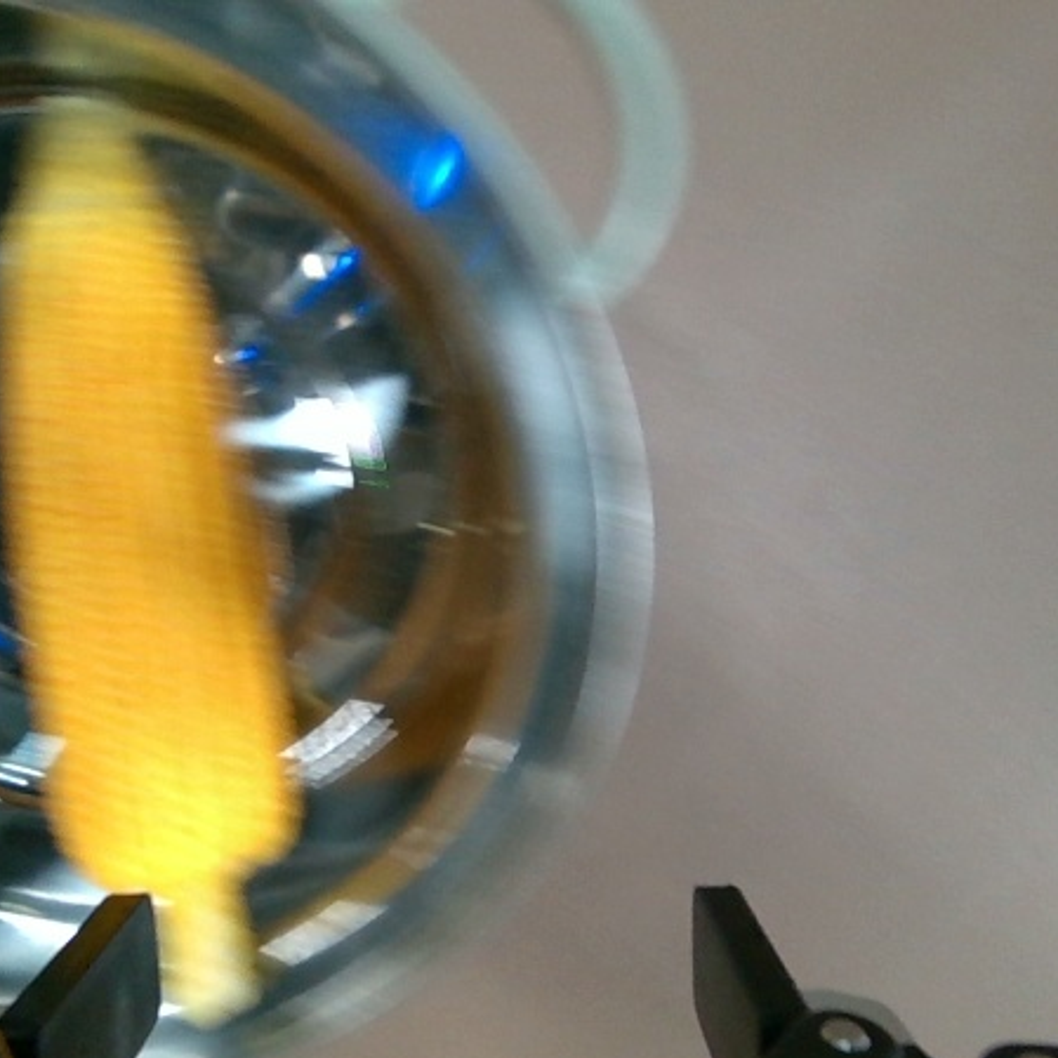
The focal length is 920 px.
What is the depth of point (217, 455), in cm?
23.1
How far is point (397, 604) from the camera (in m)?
0.24
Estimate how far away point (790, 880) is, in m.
0.38
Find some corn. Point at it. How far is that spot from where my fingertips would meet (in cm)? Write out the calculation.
Where the fingertips would meet: at (428, 901), depth ≈ 16.4 cm
Corn: at (130, 519), depth ≈ 22.2 cm
Forward = object depth - fingertip depth = 22.2 - 16.4 = 5.8 cm
Right of the fingertips ≈ -7.7 cm
Down from the fingertips ≈ -7.2 cm
Distance = √(forward² + right² + down²) = √(5.8² + (-7.7)² + (-7.2)²) = 12.0 cm
